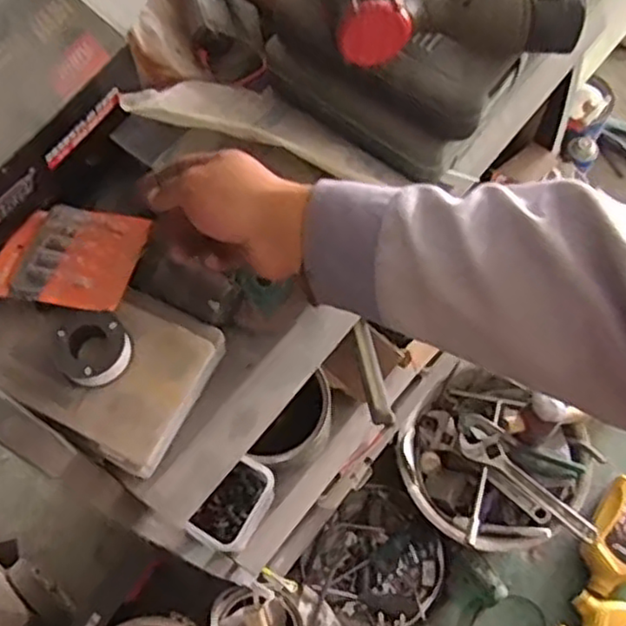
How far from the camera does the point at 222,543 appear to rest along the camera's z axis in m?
0.82

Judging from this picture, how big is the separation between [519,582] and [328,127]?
3.294 feet

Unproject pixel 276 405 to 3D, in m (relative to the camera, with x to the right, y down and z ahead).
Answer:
(-0.032, 0.082, 0.611)

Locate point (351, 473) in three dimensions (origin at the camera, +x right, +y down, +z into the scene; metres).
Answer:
(0.067, 0.282, 1.210)

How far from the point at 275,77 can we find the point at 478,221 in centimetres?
36.1

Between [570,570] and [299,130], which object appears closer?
[299,130]

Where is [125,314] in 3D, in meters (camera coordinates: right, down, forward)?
(-0.144, 0.001, 0.532)

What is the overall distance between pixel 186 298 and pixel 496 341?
286 mm

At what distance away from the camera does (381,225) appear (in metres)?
0.41

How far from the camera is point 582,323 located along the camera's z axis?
346mm

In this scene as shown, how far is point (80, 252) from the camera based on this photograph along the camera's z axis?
0.53m

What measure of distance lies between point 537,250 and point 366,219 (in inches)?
4.17

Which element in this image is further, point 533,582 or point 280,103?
point 533,582

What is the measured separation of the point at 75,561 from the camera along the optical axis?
137.0 cm

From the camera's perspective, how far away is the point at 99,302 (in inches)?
20.28

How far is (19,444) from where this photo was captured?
1.488 ft

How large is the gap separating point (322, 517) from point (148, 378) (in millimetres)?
784

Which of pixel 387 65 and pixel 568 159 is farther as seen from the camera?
pixel 568 159

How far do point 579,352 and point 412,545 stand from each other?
3.398 feet

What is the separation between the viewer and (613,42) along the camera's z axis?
1.40m

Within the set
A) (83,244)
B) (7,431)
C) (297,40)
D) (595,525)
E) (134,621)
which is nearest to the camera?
(7,431)

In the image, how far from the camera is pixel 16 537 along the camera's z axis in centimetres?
130.5

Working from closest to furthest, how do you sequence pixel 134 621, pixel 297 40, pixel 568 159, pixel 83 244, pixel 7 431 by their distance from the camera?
pixel 7 431, pixel 83 244, pixel 297 40, pixel 134 621, pixel 568 159
